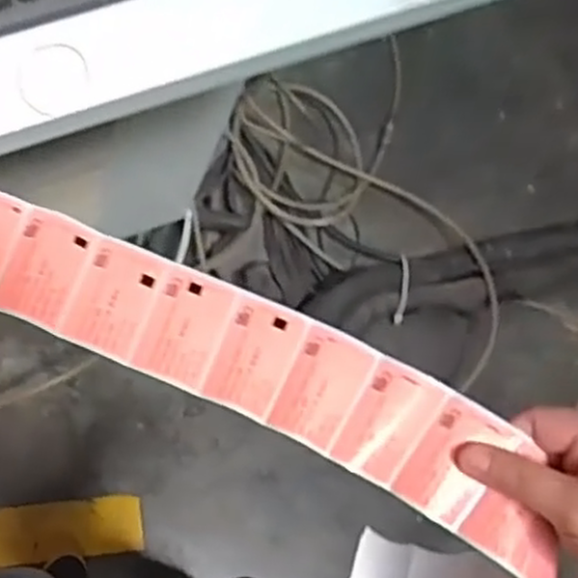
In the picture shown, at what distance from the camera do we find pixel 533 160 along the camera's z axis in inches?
66.24

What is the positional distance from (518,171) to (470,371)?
17.64 inches

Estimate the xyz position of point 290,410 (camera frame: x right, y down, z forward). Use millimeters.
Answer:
(0, 68, 422)

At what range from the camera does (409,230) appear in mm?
1502

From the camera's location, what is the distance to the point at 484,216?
168.1 centimetres

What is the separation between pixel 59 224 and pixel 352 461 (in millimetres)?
210

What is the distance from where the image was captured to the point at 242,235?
1415 millimetres

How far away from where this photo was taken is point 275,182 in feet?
4.829

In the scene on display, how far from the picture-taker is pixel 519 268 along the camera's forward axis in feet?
4.926

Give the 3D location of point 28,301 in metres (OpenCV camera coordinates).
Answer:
(-0.141, 0.006, 0.395)

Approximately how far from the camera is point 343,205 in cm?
150.8

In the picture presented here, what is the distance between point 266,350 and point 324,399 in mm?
41

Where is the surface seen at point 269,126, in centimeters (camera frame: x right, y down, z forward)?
(-4.9, -28.5, 146.8)

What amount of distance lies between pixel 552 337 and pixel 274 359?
1.268 meters

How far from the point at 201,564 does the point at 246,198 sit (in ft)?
2.204

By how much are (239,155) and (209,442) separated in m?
0.515

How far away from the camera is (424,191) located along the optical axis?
1666 millimetres

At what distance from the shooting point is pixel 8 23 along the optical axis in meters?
0.432
